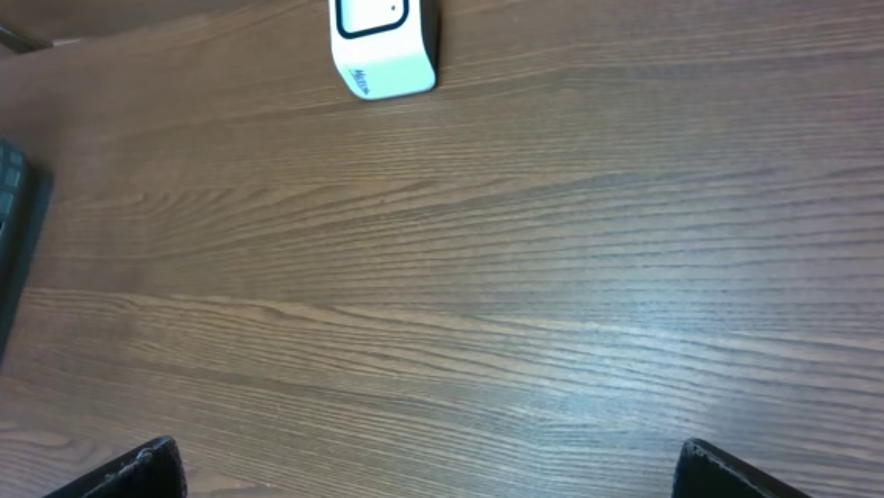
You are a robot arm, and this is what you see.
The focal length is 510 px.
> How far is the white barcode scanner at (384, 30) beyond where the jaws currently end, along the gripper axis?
Approximately 0.420 m.
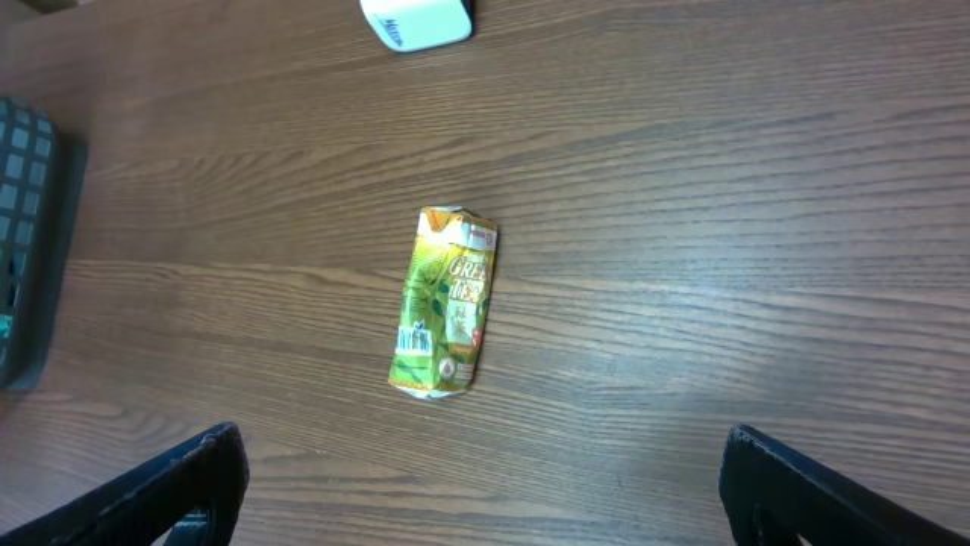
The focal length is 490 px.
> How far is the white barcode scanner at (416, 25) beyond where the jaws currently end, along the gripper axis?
Approximately 0.406 m.
